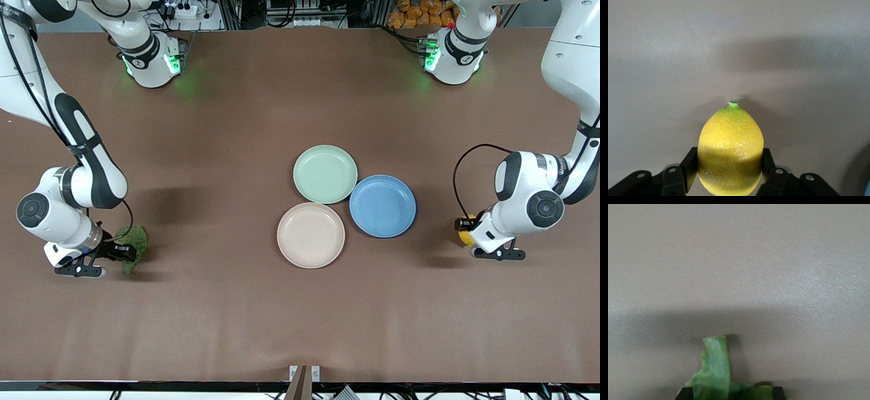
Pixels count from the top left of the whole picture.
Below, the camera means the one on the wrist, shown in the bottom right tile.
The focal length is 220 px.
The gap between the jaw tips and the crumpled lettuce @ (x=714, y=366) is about 2.9 centimeters.
